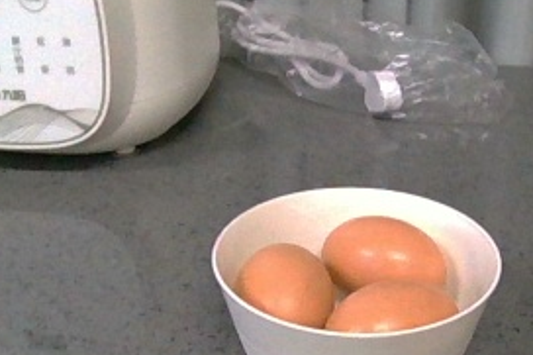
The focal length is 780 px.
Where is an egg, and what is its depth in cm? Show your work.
Pixel: (285, 281)
Edges: (247, 263), (333, 302)
Size in pixels = sqrt((333 - 247)^2 + (302 - 263)^2) = 94 px
Actual size: about 4.0 cm
Depth = focal length * actual size / size in pixels = 780 * 4.0 / 94 = 33.2 cm
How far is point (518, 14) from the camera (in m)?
0.704
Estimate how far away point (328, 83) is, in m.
0.634
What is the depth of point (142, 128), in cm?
50.1
